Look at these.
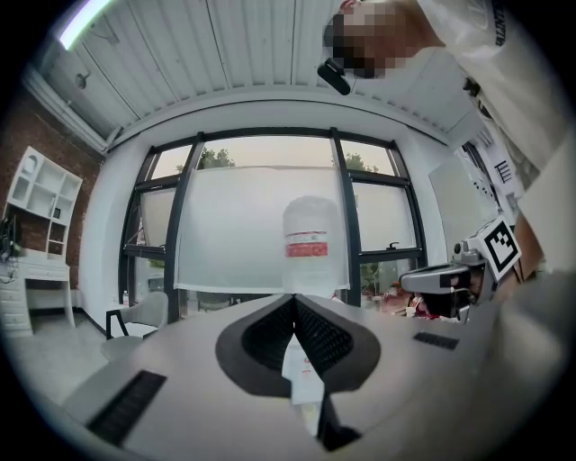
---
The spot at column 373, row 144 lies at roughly 145.2 cm from the camera.
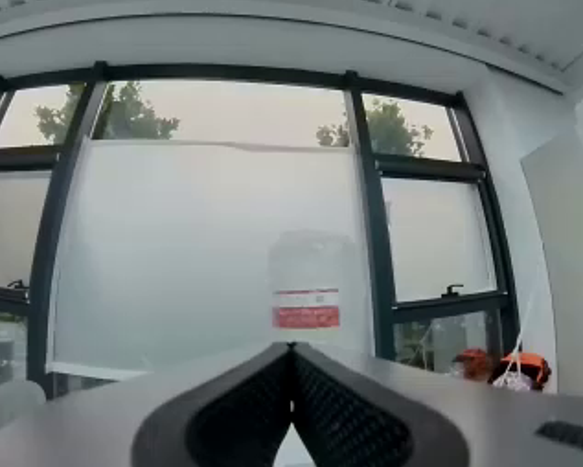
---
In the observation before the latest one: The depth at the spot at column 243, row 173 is 129.1 cm.
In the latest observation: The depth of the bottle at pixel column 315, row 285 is 71.3 cm.
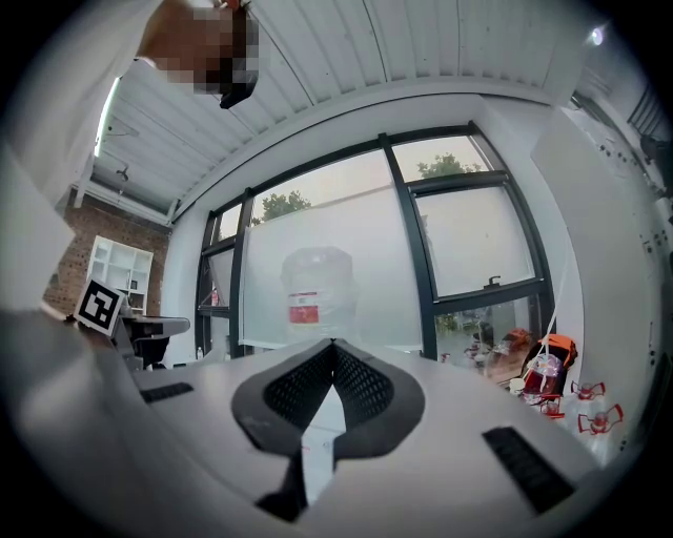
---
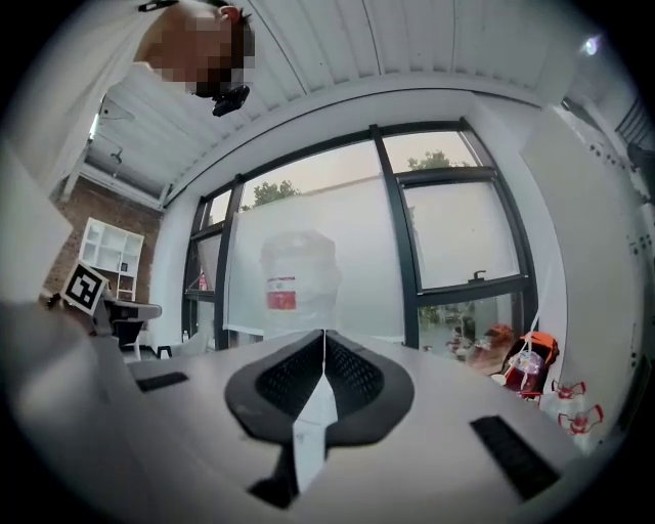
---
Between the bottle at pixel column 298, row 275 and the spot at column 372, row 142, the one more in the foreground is the bottle at pixel column 298, row 275.
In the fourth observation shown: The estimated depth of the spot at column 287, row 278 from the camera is 46.5 cm.
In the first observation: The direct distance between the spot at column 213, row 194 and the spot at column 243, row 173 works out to 36.7 cm.
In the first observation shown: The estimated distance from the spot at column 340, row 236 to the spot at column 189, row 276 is 132.7 cm.
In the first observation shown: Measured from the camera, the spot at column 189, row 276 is 106.1 cm away.
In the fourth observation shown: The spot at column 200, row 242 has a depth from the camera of 185.4 cm.
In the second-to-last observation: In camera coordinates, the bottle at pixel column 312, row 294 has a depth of 49.7 cm.
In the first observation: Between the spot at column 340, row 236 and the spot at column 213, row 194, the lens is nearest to the spot at column 340, row 236.
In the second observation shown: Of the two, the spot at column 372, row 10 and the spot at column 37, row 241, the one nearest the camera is the spot at column 37, row 241.
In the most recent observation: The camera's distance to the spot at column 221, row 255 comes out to 144.7 cm.
